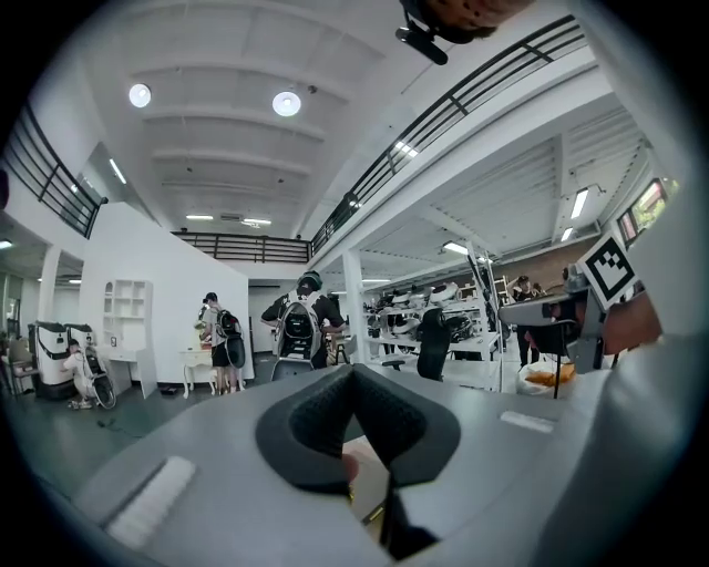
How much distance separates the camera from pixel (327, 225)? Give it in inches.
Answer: around 173.4 in
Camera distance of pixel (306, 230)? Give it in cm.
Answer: around 725.5 cm
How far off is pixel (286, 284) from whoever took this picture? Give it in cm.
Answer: around 553.9 cm
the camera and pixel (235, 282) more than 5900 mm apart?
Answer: no
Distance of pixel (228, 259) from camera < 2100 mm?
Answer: no
